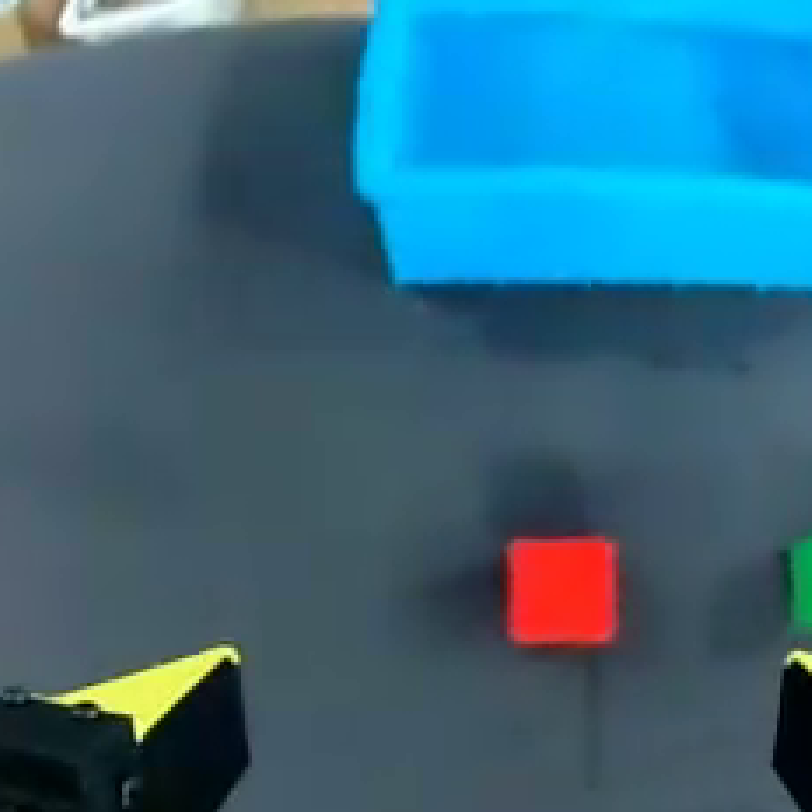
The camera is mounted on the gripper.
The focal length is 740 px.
1. If this photo were printed and then turned round through a half circle, which side would the blue plastic box near (614, 85) be on, left or right?
(A) left
(B) right
A
2. If a camera's view just spans the red cube near (561, 575), would the blue plastic box near (614, 85) at that same distance fit inside it too?
(A) no
(B) yes
A
